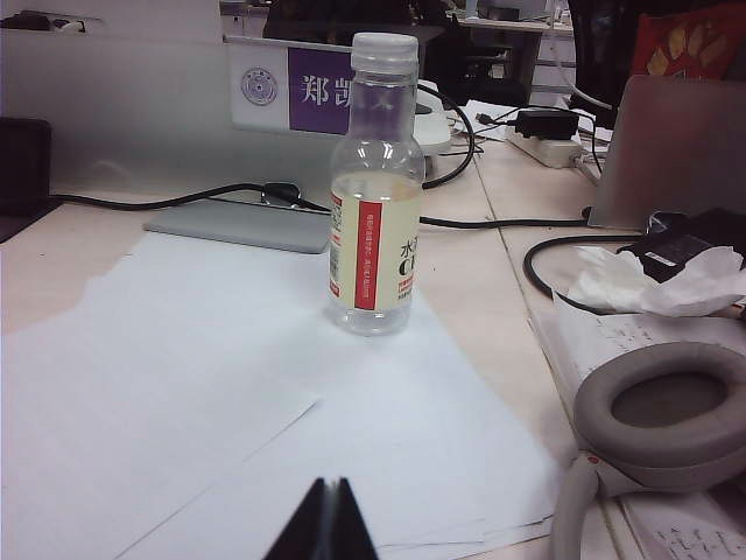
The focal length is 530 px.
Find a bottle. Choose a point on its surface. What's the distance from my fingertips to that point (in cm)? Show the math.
Where the fingertips would meet: pixel (330, 484), depth ≈ 9.6 cm
Bottle: pixel (379, 160), depth ≈ 33.6 cm
Forward = object depth − fingertip depth = 33.6 − 9.6 = 24.0 cm
Right of the fingertips ≈ 0.9 cm
Down from the fingertips ≈ -11.2 cm
Distance = √(forward² + right² + down²) = √(24.0² + 0.9² + (-11.2)²) = 26.5 cm
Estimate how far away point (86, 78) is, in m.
0.551
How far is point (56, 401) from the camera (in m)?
0.316
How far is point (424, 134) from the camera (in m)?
0.693
